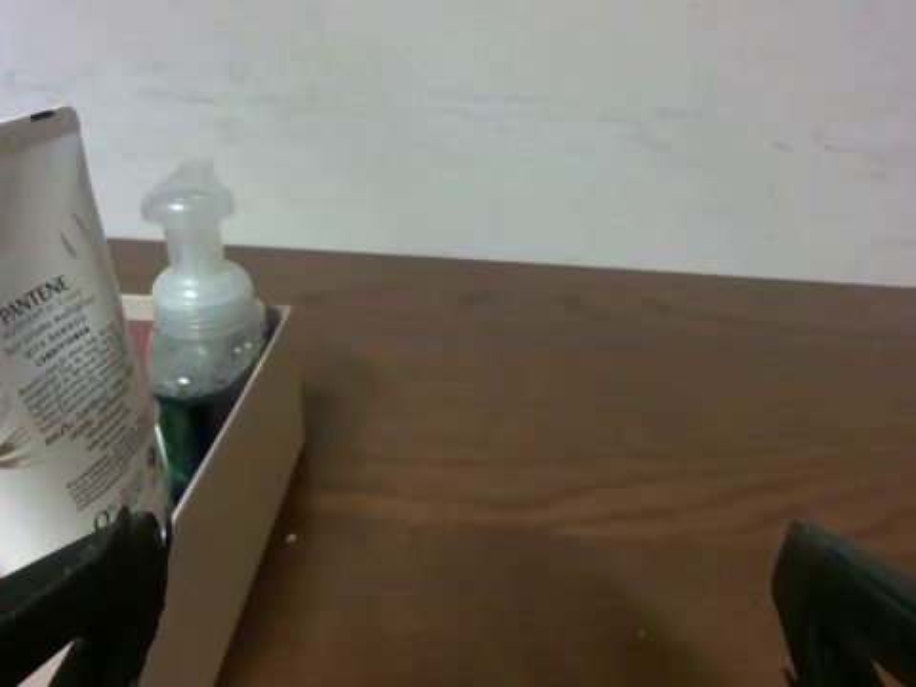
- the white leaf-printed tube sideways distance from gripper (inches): left: 4.5
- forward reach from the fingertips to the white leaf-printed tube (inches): 2.4
